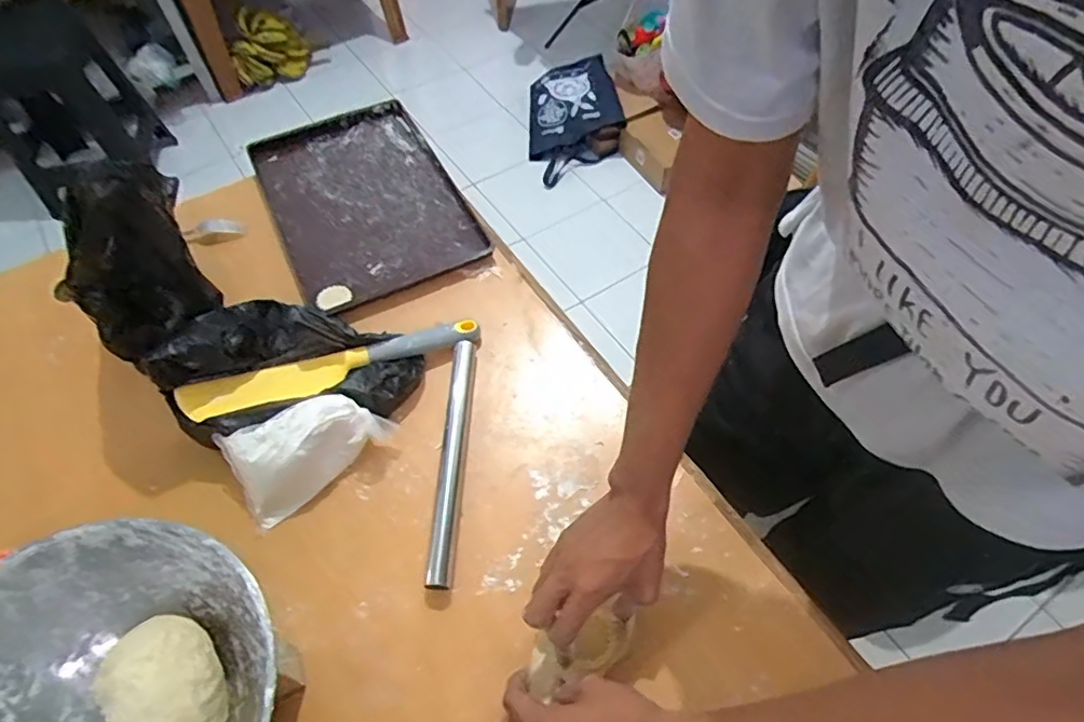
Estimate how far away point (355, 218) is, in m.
0.852
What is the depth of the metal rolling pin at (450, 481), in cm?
64.3
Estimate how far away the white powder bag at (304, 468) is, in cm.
62.5
